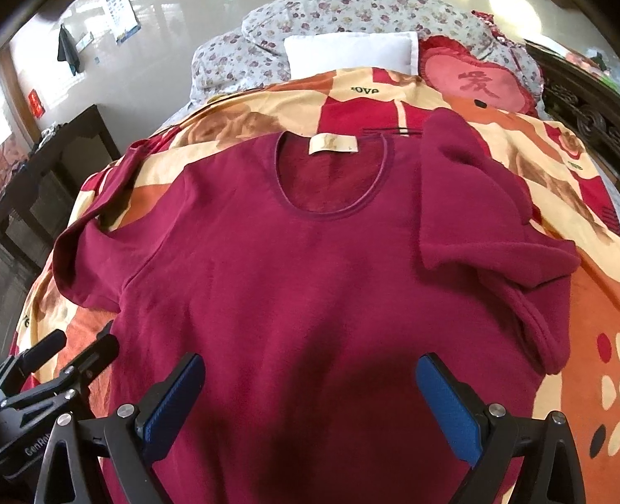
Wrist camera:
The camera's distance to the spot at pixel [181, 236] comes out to 0.234 m.
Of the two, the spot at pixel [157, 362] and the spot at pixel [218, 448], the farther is the spot at pixel [157, 362].
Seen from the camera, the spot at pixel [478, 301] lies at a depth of 0.155 m.
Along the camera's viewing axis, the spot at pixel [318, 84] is 0.427 m out.
